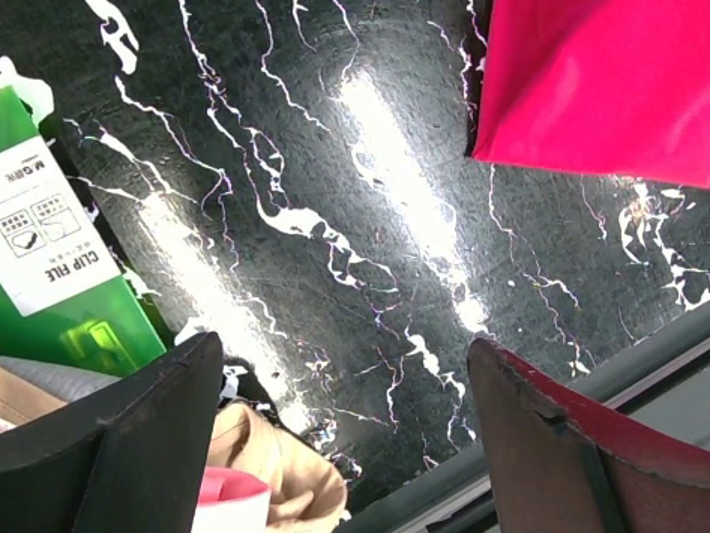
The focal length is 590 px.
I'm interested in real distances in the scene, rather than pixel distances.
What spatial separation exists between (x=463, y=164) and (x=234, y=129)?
12.0 centimetres

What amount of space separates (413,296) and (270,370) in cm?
8.8

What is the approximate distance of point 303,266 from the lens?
0.31 metres

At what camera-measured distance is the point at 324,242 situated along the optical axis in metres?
0.31

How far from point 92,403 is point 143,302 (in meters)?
0.21

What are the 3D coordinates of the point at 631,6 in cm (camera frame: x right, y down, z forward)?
(12.1, -11.4, 25.6)

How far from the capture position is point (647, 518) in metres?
0.06

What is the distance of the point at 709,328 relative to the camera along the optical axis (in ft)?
1.23

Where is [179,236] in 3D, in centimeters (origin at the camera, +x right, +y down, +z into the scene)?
(-8.8, -1.5, 29.4)

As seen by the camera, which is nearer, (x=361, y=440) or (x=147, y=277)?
(x=147, y=277)

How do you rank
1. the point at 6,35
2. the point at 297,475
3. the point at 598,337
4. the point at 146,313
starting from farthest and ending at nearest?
the point at 598,337 > the point at 297,475 > the point at 146,313 > the point at 6,35

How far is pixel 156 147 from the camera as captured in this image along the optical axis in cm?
28.1

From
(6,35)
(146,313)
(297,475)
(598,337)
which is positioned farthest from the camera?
(598,337)

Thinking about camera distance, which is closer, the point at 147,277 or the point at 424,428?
the point at 147,277

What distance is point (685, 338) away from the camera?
0.37 m

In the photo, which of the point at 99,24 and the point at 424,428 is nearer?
the point at 99,24

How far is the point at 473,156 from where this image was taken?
0.31m

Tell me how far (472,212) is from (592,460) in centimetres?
25.3

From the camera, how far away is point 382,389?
1.105ft

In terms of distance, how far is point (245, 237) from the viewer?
300 millimetres

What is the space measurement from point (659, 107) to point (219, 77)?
21.0 centimetres

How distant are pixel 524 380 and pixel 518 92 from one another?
0.704 feet

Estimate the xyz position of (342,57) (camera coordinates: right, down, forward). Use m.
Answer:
(-0.006, -0.103, 0.289)
